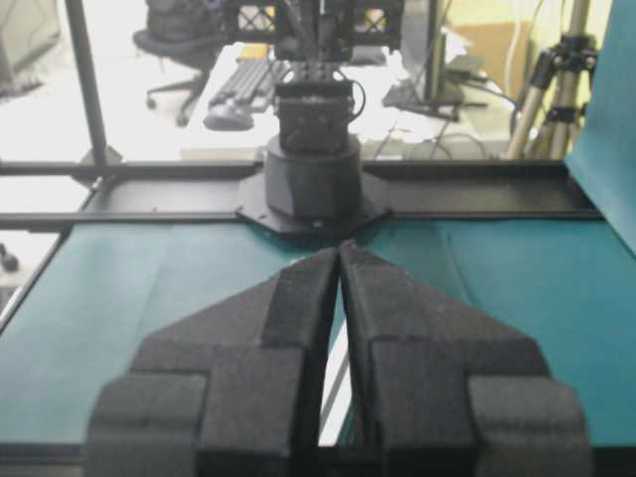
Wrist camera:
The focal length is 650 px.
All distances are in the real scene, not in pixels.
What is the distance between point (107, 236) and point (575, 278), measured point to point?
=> 54.1 cm
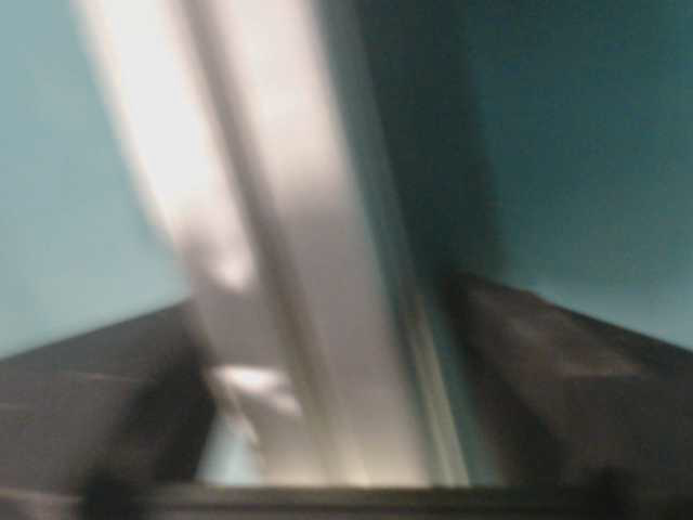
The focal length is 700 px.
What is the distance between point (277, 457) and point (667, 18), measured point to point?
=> 11.3 cm
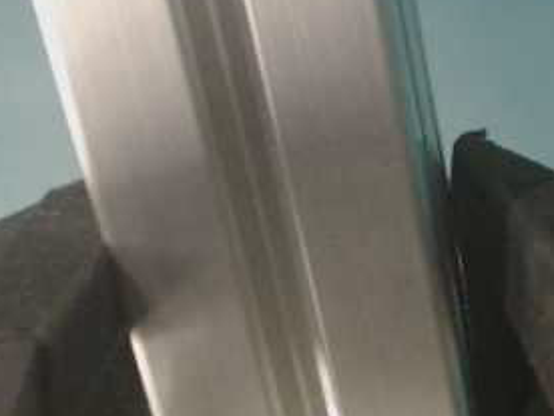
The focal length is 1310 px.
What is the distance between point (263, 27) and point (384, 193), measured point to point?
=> 1.8 cm
